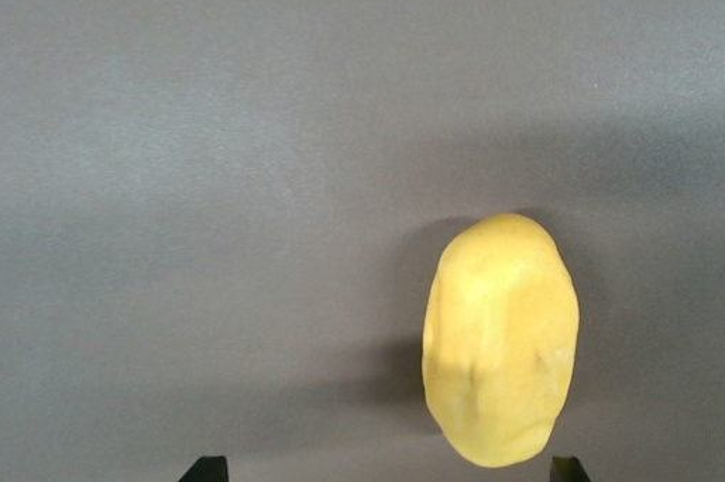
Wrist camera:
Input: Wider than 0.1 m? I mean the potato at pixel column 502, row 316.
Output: nope
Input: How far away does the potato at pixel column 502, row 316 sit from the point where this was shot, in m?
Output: 0.173 m
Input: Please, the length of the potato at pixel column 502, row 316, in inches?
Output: 3.4 in
